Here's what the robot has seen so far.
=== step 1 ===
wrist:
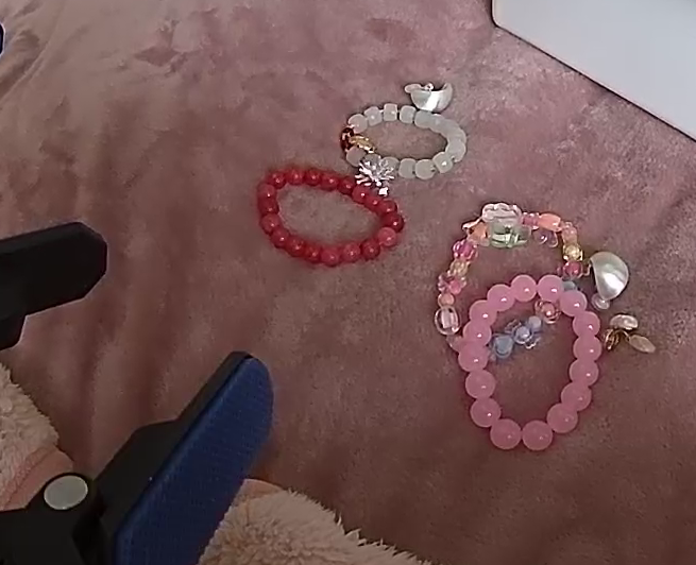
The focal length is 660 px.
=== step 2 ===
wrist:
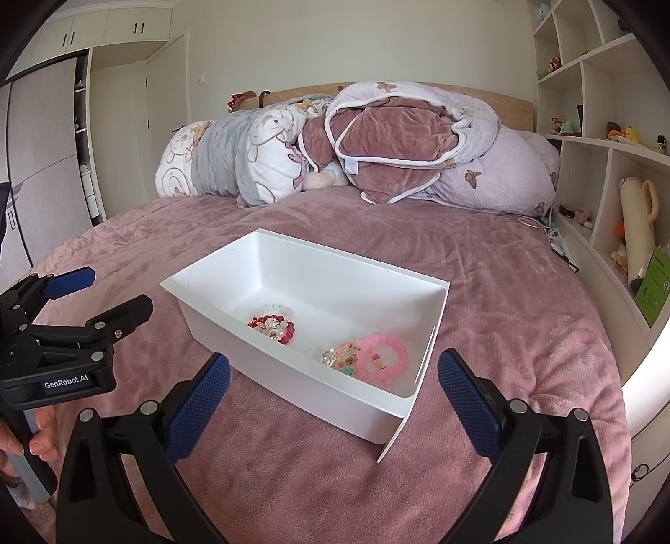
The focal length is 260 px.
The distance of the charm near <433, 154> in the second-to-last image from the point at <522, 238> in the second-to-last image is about 7.2 centimeters.
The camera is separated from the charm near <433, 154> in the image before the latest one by 34.0 centimeters.
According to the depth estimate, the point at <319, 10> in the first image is 39.2 centimeters from the camera.
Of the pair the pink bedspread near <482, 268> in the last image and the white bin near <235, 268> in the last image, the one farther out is the pink bedspread.
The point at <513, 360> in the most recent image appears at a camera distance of 27.0 centimeters.
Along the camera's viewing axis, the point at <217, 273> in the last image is 33.3 centimeters out.
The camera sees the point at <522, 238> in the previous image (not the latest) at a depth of 30.2 centimeters.
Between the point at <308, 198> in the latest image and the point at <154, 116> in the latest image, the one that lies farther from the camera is the point at <154, 116> in the latest image.
